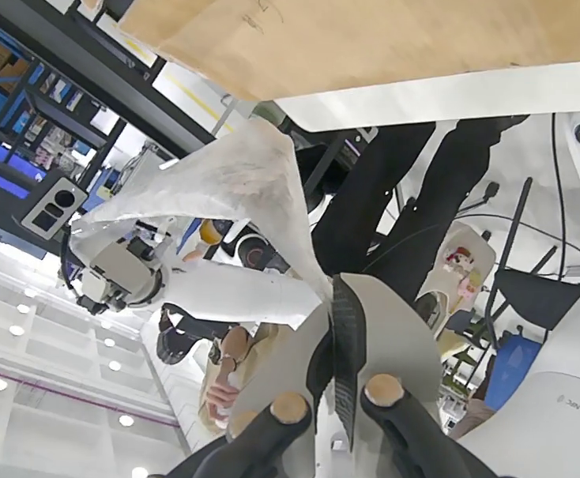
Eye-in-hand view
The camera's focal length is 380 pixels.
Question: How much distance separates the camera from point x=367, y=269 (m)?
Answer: 0.933 m

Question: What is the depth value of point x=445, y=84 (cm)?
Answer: 43.9 cm

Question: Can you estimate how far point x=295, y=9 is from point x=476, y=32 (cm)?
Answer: 9.2 cm

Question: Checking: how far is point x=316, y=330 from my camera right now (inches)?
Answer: 4.2 in

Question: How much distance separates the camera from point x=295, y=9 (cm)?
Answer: 19.8 cm

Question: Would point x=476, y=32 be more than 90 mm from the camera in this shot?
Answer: Yes

